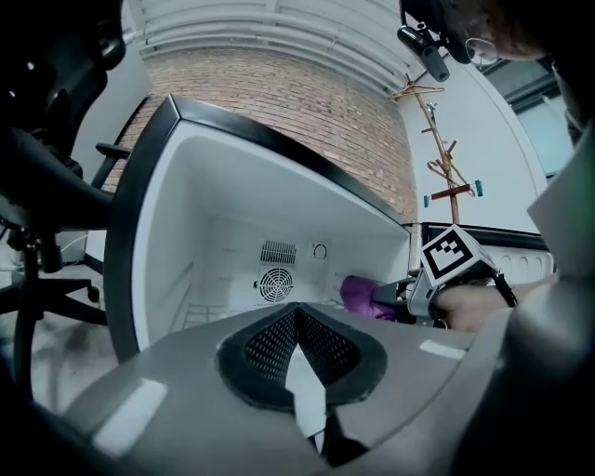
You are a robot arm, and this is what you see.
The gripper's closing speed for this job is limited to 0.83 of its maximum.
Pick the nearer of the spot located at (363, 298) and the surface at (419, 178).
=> The spot located at (363, 298).
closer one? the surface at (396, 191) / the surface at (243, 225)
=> The surface at (243, 225).
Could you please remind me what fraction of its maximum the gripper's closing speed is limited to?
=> The closing speed is limited to 0.83 of its maximum.
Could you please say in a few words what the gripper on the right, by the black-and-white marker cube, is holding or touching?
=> A purple, soft-looking object
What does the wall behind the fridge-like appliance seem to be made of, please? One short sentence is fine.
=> The wall seems to be made of brick.
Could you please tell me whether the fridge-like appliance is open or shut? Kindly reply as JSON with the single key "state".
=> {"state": "open"}
